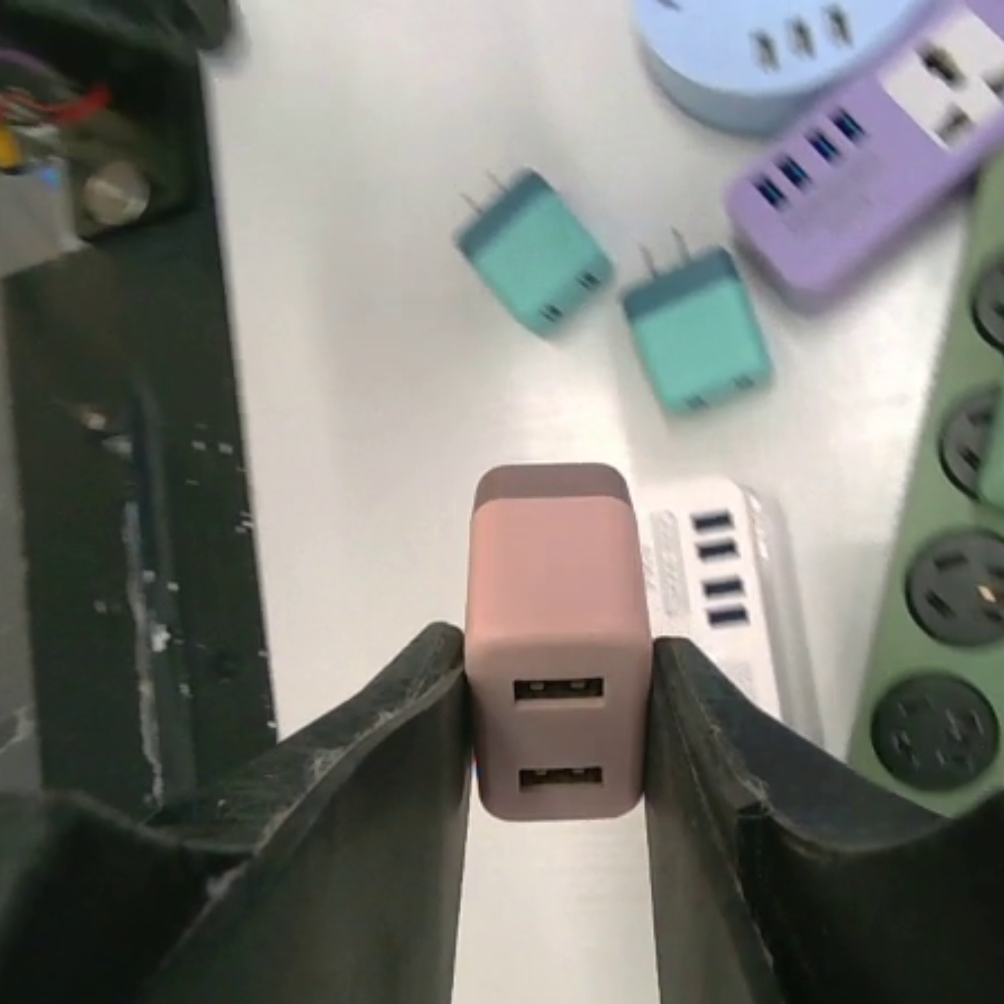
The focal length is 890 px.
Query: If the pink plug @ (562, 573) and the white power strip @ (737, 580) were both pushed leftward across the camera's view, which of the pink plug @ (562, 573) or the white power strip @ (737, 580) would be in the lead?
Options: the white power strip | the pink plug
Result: the pink plug
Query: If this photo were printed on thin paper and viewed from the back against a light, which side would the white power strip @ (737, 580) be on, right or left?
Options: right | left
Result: left
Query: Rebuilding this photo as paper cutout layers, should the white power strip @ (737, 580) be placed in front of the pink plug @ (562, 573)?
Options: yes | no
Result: no
